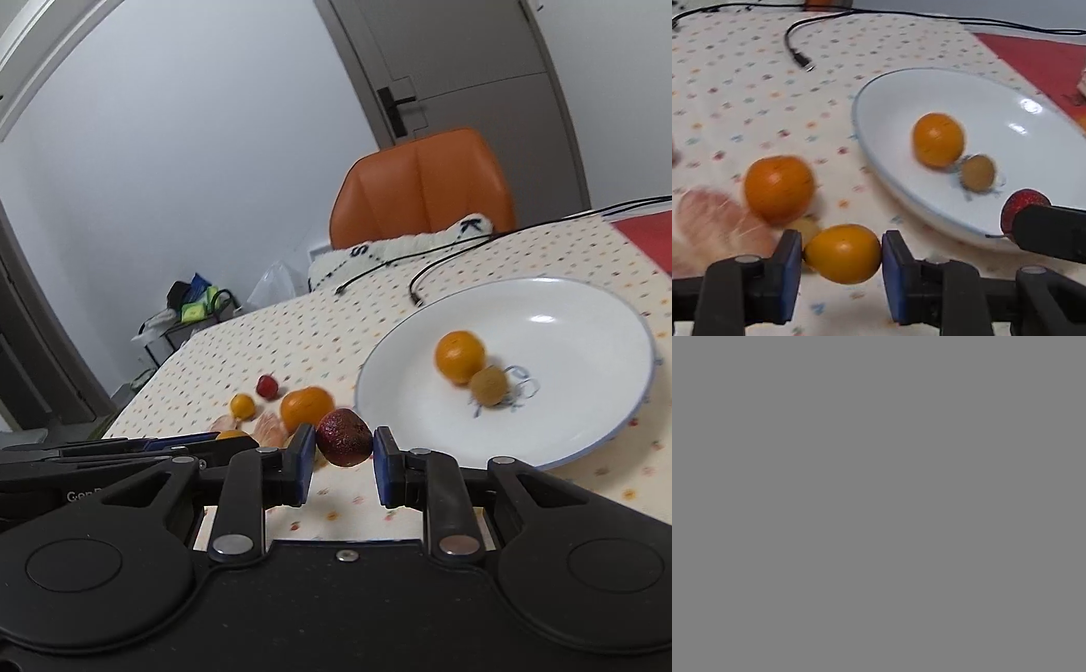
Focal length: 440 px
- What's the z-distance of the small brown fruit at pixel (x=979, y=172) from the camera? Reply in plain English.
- 302 millimetres, roughly.
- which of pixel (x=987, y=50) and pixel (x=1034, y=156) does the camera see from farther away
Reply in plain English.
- Pixel (x=987, y=50) lies farther out.
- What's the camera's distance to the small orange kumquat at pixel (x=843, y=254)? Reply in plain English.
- About 152 millimetres.
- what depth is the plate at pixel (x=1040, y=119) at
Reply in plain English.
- Close to 373 millimetres.
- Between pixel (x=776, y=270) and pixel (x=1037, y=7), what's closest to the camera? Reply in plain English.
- Pretty sure it's pixel (x=776, y=270).
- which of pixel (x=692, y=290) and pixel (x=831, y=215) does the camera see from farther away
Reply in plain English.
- Farther: pixel (x=831, y=215)
